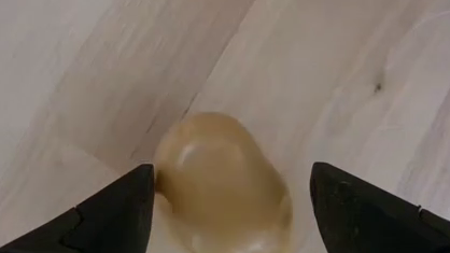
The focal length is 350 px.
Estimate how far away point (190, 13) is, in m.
0.136
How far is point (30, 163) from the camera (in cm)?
12.9
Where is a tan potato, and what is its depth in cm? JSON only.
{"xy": [224, 199], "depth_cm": 11.3}
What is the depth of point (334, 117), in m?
0.146
